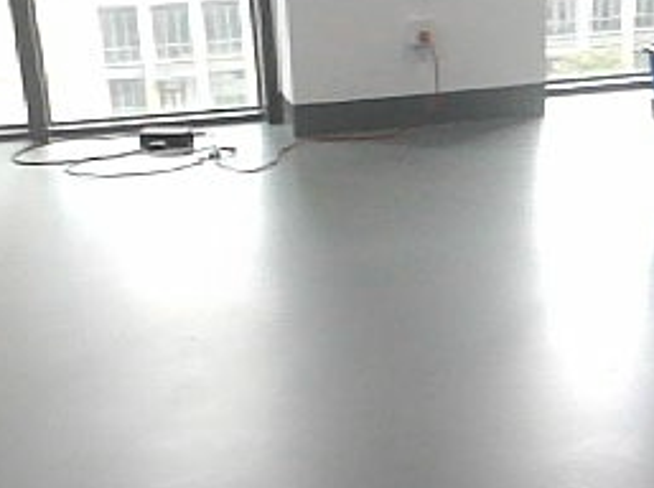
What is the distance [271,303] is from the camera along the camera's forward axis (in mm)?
2694

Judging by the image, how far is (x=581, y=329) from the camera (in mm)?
2488

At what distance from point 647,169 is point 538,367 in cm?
137.5

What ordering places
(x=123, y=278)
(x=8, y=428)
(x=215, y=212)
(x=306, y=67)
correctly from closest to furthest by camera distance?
(x=8, y=428) < (x=123, y=278) < (x=215, y=212) < (x=306, y=67)

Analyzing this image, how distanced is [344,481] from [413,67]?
2.363 meters

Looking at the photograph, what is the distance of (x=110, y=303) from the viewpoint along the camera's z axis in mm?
2744

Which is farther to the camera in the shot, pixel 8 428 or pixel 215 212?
pixel 215 212

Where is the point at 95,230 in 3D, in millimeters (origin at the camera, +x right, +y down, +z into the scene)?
(-597, -36, 3266)

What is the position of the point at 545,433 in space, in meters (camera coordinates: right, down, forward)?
(0.367, 0.316, 2.078)

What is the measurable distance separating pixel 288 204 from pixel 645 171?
0.991 m

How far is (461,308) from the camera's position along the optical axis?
8.604ft

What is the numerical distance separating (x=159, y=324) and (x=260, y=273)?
0.359m

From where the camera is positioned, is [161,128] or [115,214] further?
[161,128]

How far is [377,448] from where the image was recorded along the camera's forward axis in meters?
2.055

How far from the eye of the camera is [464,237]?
10.053ft

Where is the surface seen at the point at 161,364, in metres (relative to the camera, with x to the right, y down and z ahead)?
(-0.319, 0.234, 2.421)

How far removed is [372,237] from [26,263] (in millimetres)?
843

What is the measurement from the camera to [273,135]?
4.156 meters

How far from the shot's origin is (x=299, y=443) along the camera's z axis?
2078mm

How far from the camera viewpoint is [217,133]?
4.245 m

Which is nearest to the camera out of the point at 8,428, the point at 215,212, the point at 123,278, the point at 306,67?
the point at 8,428

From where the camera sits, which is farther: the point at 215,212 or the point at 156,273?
the point at 215,212

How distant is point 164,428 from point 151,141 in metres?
2.074
